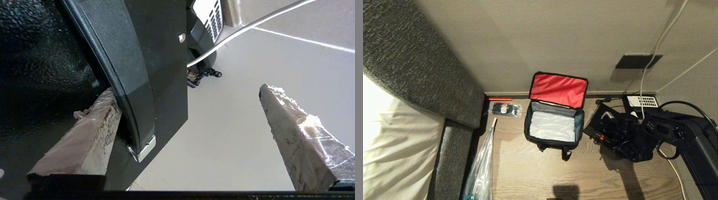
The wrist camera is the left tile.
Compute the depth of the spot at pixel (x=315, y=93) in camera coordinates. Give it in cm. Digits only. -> 39.4
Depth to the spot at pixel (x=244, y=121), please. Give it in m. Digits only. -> 0.445
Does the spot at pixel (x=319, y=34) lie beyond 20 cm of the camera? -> yes
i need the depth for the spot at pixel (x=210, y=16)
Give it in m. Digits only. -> 0.372
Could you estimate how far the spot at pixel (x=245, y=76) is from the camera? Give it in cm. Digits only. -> 46.4
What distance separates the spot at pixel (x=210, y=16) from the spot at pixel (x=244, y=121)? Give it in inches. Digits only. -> 10.1
